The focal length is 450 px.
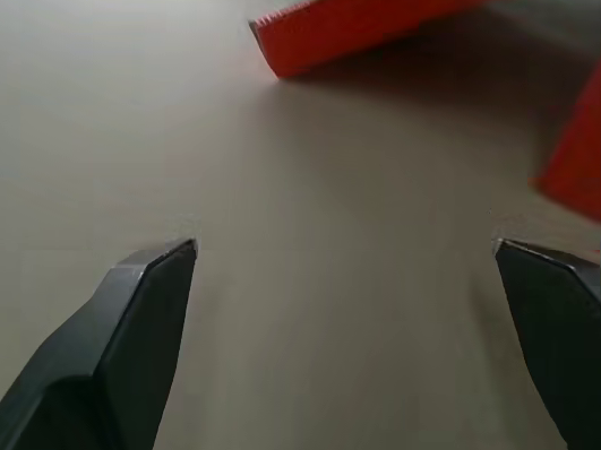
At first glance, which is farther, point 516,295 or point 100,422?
point 516,295

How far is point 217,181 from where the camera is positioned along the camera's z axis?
0.494 ft

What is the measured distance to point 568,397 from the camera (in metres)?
0.069

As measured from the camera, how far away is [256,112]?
0.177m

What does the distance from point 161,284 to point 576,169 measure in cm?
12.6

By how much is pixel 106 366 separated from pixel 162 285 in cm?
2.1

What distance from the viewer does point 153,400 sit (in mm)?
74

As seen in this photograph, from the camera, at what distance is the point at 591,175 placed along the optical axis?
134 mm

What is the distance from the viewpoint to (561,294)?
0.248 ft

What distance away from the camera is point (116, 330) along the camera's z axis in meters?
0.064

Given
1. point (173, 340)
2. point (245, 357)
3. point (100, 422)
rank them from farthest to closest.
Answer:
1. point (245, 357)
2. point (173, 340)
3. point (100, 422)

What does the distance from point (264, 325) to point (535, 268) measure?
6.3cm

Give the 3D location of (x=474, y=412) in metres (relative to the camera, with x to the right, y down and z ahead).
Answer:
(0.038, 0.041, 0.095)

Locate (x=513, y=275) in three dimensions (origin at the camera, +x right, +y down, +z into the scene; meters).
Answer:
(0.043, 0.010, 0.089)

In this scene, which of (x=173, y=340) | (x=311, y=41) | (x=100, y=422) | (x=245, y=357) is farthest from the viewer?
(x=311, y=41)

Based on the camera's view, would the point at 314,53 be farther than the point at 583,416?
Yes

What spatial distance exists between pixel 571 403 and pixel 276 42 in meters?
0.153

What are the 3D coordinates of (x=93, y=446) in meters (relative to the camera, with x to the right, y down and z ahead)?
(-0.029, 0.032, 0.063)

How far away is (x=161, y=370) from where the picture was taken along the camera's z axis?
0.077 metres

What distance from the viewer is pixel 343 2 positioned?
6.05 inches

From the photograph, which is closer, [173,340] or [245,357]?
[173,340]
